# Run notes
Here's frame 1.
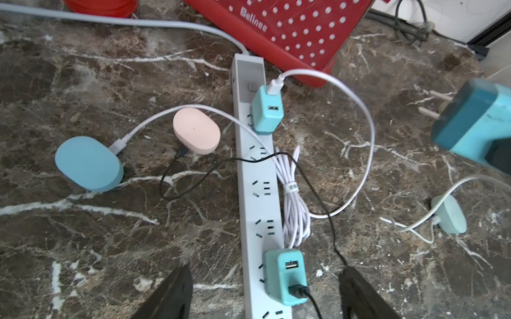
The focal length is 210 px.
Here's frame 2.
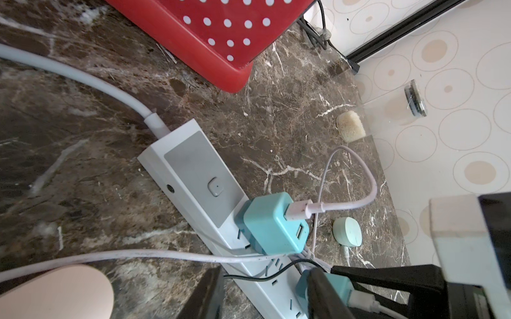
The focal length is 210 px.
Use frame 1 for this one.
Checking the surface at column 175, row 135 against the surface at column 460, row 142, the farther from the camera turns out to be the surface at column 175, row 135.
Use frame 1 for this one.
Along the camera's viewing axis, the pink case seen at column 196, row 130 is 259 mm out.
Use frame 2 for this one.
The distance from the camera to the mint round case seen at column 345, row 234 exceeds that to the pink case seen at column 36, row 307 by 223 mm.
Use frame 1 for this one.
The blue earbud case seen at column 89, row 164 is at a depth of 218 mm.
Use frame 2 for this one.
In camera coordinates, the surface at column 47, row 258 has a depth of 123 mm.
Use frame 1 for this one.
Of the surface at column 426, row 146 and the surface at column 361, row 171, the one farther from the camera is the surface at column 426, row 146.
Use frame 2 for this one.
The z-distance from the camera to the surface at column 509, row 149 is 501 mm.
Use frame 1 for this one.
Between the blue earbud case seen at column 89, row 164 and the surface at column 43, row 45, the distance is 169 mm.
